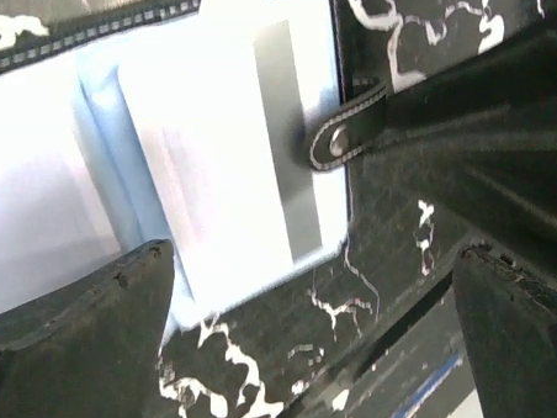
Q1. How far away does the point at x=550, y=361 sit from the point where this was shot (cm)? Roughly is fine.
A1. 9

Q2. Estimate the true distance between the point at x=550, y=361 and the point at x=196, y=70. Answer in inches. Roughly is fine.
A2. 4

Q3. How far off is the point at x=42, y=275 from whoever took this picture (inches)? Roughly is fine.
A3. 6

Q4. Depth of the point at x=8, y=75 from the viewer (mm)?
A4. 120

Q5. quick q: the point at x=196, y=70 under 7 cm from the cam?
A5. No

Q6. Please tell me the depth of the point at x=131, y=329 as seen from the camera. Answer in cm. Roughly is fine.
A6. 12

